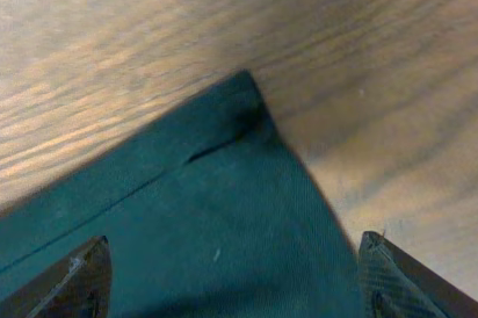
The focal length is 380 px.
Question: how much further does the gripper need to advance to be level with the black fabric at pixel <233, 258>
Answer: 61 mm

